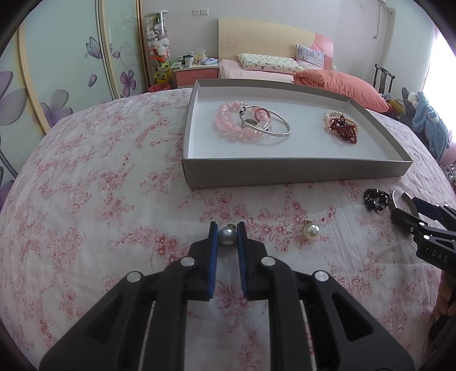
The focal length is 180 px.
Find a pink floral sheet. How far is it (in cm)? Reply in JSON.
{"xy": [100, 204], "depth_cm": 13.8}
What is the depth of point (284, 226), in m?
0.133
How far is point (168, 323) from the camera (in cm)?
4.0
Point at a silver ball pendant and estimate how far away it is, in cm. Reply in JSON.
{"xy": [227, 235], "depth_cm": 11.9}
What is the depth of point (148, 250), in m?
0.116
